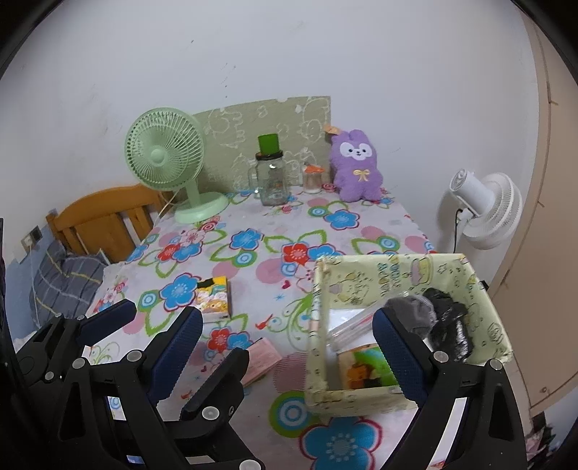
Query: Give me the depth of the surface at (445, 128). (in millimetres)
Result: 538 millimeters
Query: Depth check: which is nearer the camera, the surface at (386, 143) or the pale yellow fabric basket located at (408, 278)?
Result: the pale yellow fabric basket located at (408, 278)
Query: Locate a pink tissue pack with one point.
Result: (262, 358)
